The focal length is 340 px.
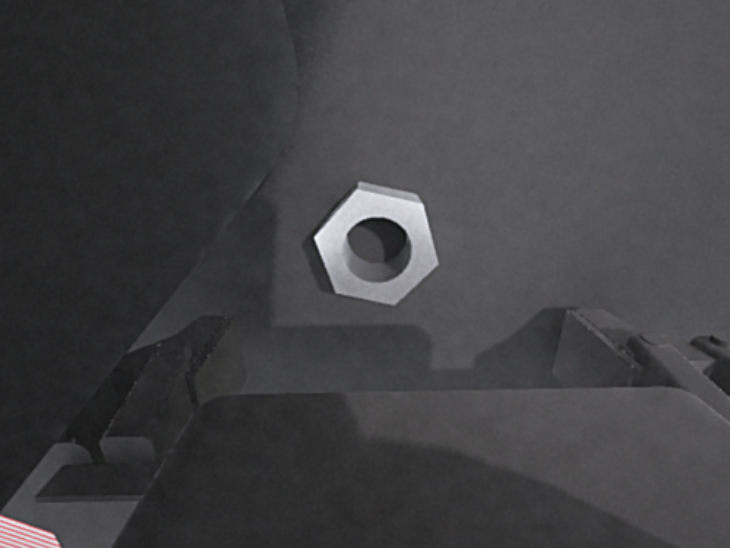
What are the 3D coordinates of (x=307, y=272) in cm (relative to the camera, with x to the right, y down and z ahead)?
(-1.6, 0.0, 9.7)

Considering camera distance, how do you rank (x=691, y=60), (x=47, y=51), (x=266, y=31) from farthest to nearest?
(x=691, y=60) → (x=266, y=31) → (x=47, y=51)

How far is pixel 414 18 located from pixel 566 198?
0.056 metres

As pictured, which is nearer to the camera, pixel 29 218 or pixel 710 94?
pixel 29 218

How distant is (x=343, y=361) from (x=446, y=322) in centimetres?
3.5

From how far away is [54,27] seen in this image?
8mm

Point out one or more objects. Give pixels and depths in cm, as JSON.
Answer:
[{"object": "nut", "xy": [385, 274], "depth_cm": 8.8}]

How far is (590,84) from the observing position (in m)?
0.078

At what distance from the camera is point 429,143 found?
0.275 feet

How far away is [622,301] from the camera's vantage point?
0.321 feet

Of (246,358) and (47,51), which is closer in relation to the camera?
(47,51)

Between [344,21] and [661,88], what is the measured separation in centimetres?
7.3

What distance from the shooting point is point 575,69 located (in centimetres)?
7.7

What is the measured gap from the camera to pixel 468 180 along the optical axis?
0.087 m

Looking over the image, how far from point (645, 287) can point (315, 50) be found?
10.6cm

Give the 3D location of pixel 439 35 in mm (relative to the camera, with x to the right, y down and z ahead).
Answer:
(16, -52, 75)

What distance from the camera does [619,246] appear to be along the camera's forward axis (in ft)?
0.301

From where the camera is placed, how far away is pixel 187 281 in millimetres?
100
